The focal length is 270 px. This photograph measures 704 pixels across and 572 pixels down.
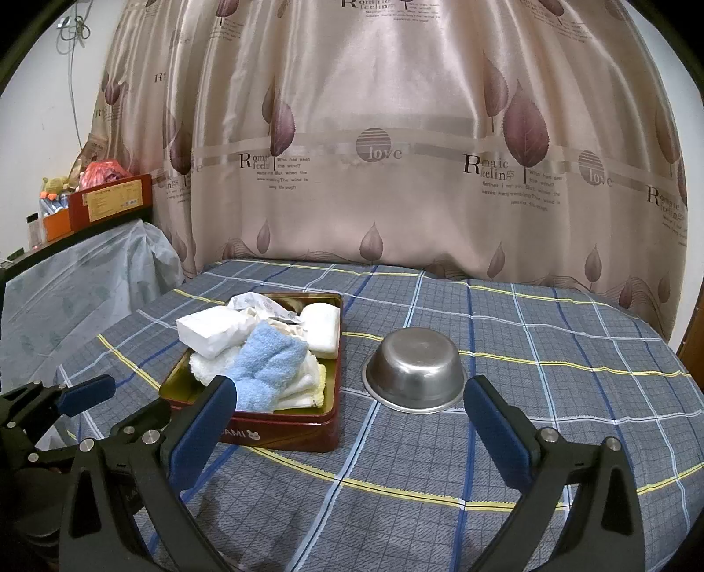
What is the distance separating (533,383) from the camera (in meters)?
0.273

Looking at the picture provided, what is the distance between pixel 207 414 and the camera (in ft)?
0.253

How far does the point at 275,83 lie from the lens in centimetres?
47.8

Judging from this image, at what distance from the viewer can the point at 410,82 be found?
1.344 ft

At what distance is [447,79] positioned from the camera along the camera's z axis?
0.374 m

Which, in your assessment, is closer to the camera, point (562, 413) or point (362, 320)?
point (562, 413)

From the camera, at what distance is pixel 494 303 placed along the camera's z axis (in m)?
0.460

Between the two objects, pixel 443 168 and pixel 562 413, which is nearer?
pixel 562 413

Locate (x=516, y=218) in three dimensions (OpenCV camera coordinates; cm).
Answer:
(32.6, -15.8, 44.8)

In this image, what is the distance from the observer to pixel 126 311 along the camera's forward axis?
681 mm

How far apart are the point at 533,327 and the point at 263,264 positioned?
615mm

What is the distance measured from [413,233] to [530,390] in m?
0.390

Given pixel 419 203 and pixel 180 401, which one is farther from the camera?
pixel 419 203

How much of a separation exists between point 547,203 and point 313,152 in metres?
0.498

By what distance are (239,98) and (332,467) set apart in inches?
30.80

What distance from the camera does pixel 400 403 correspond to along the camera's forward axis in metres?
0.266

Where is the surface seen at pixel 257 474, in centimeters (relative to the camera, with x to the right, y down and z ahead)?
(-7.9, 14.9, 18.5)
